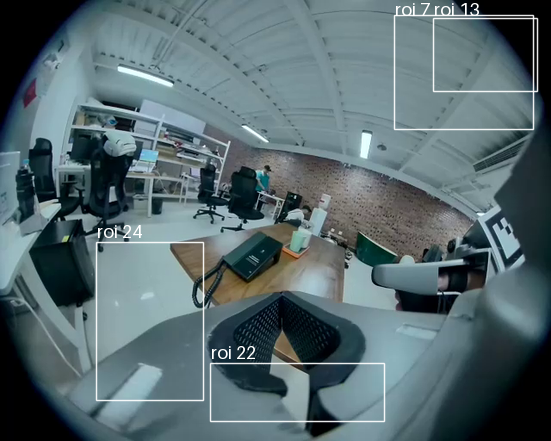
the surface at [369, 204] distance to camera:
304 centimetres.
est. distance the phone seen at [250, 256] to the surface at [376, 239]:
377 centimetres.
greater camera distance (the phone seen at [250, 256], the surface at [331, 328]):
The phone seen at [250, 256].
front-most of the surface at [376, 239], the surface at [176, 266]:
The surface at [176, 266].
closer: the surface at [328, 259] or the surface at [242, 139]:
The surface at [328, 259].
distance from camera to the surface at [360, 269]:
233 centimetres.
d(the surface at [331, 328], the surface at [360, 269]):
297 centimetres.
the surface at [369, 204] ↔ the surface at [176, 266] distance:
412 centimetres.
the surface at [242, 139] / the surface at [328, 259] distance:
509 centimetres.
